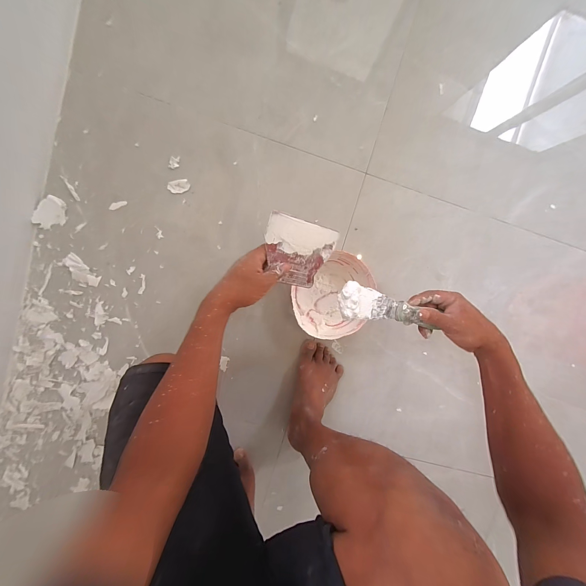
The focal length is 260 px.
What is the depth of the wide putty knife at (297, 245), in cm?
42.0
